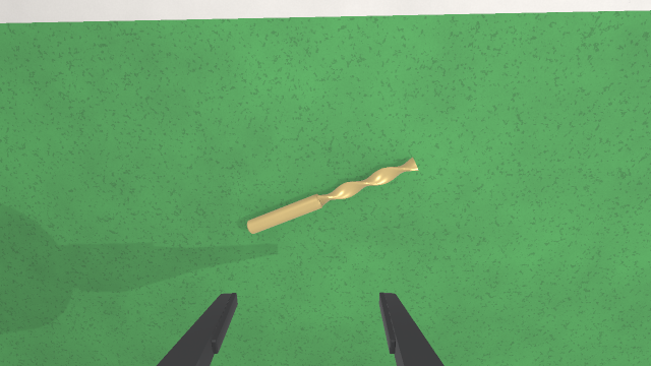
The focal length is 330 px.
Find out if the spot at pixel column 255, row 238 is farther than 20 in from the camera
no

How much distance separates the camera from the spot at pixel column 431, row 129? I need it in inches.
Depth: 7.2 in.

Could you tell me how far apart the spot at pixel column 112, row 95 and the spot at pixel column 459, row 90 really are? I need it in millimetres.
192 mm

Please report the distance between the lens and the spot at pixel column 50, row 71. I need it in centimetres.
That's 18.4 cm.

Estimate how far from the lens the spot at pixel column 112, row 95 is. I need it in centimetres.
That's 18.6 cm.

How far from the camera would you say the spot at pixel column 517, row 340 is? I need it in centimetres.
Its depth is about 22.9 cm.

